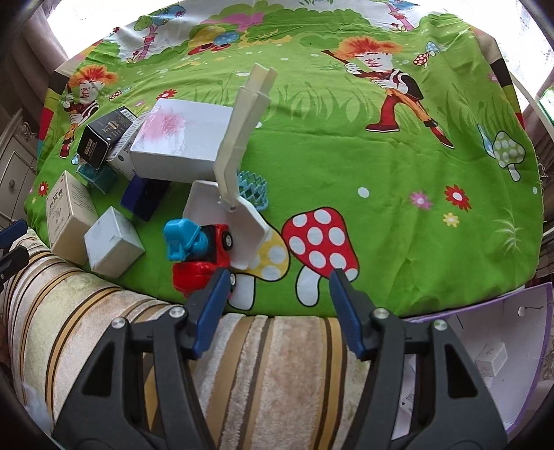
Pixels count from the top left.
Input: Guess how far the red toy car @ (197, 273) is from the lens. (Unit: centimeters) Roughly is fine. Reply in plain English.
Output: The depth of the red toy car @ (197, 273) is 11 cm.
Input: Tell which is farther away: the striped cushion @ (277, 363) or the white scoop @ (229, 210). Reply in plain English.
Output: Between the white scoop @ (229, 210) and the striped cushion @ (277, 363), the one that lies farther from the camera is the white scoop.
Input: How far from the camera would you say the green cartoon cloth @ (381, 193) is in centimeters? Roughly is fine. Reply in plain English.
Output: Measured from the camera, the green cartoon cloth @ (381, 193) is 16 cm away.
Input: Say the depth of the spot at (429, 210). (Unit: centimeters) Roughly is fine. Reply in plain English.
Output: The picture puts the spot at (429, 210) at a depth of 15 cm.
Input: Using depth, how far is the green cartoon cloth @ (381, 193) from the red toy car @ (197, 273) in centimeters? Roughly is fine. Reply in plain English.
Output: In the real scene, the green cartoon cloth @ (381, 193) and the red toy car @ (197, 273) are separated by 15 cm, point to point.
Input: Depth reading at the spot at (364, 140) in centimeters? Roughly is fine. Reply in plain English.
Output: The camera depth at the spot at (364, 140) is 19 cm.
